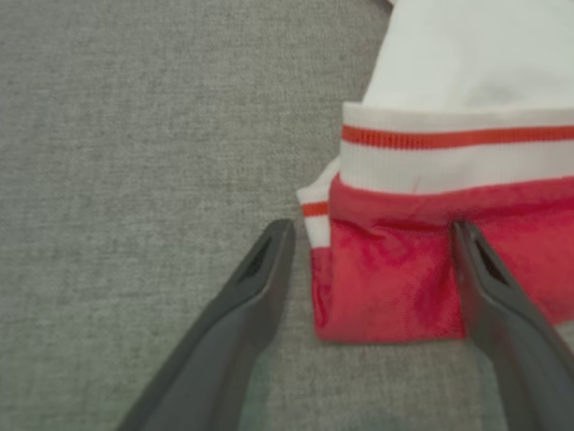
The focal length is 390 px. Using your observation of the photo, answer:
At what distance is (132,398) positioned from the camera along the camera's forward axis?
0.09 meters

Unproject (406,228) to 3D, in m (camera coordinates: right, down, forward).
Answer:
(0.030, 0.003, 0.095)

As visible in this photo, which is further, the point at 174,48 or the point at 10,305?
the point at 174,48

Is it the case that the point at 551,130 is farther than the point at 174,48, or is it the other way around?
the point at 174,48

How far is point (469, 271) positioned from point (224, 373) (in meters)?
0.05

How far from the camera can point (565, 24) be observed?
0.349 feet

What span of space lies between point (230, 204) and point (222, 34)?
67 mm

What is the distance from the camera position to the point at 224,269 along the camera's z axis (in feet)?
0.32

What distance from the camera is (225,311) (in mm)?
78

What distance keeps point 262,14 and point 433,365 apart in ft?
0.42

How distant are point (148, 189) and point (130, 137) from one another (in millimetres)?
20

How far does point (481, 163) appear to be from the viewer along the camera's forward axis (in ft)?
0.29

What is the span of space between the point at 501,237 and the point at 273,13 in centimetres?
11.0

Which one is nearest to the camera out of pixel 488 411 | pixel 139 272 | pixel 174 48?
pixel 488 411

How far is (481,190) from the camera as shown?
0.09 m

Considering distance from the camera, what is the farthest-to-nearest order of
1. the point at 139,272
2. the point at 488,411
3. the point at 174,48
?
the point at 174,48 → the point at 139,272 → the point at 488,411

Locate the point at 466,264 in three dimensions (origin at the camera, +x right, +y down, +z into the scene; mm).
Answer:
(40, 11, 82)

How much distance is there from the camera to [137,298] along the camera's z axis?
0.10 meters

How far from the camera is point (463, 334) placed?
0.09 meters

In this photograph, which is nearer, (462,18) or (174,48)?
(462,18)

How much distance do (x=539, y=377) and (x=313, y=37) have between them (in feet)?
0.39

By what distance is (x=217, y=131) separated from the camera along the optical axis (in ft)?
0.38

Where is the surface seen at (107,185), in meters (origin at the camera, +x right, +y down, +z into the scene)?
(-0.047, -0.008, 0.112)
